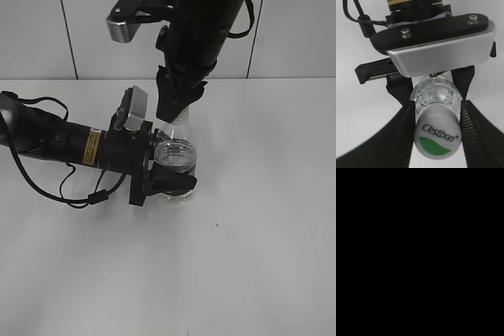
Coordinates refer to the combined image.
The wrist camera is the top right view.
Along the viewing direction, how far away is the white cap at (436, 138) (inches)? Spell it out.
Four inches.
